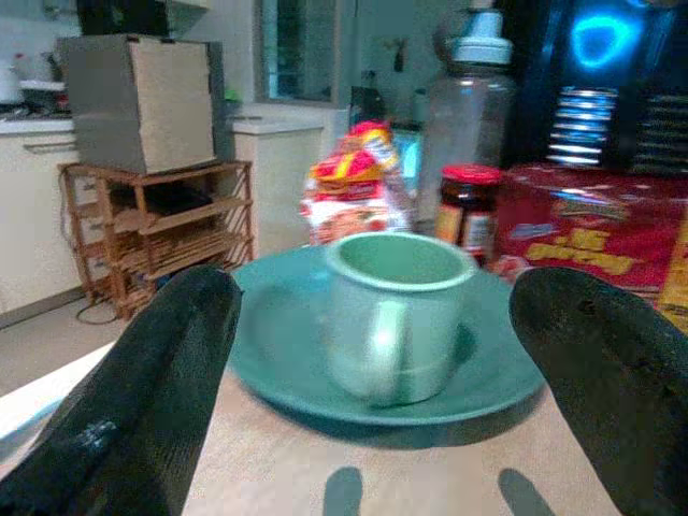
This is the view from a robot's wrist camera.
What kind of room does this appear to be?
A kitchen
Guess how far the surface at (349, 348) is from the lens. (Unit: mm)
About 231 millimeters.
Can you tell how far the mug @ (397, 317) is from the camera in mm?
About 207 millimeters.
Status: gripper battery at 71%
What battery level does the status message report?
71%
Please tell me whether the surface at (613, 363) or the surface at (558, 195) is farther from the camera.
The surface at (558, 195).
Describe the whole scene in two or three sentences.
In the foreground, two dark gripper fingers frame a light green mug resting on a blue-green plate. Behind the plate are a red and yellow food packet, a jar with a red lid, a tall clear bottle and a red package. In the background on the left, a large grey box-like object stands on a wooden rack near white cabinets.
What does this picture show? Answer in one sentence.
A pale green mug sits on a blue-green plate between two dark gripper fingers, with food packages, a jar and a bottle behind it.
